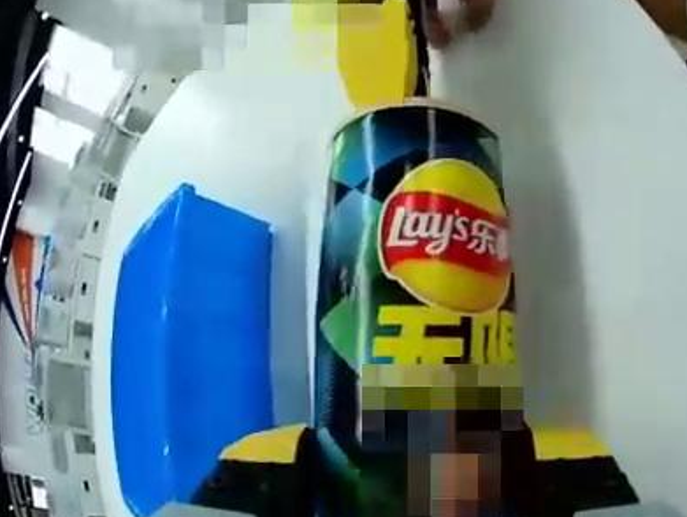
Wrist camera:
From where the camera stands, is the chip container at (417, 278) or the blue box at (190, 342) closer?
chip container
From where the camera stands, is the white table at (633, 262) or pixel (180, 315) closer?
white table at (633, 262)
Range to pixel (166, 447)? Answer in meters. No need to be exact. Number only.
0.15
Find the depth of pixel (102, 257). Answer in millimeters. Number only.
919
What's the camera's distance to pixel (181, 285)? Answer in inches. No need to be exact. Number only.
7
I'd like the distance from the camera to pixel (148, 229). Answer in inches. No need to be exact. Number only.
10
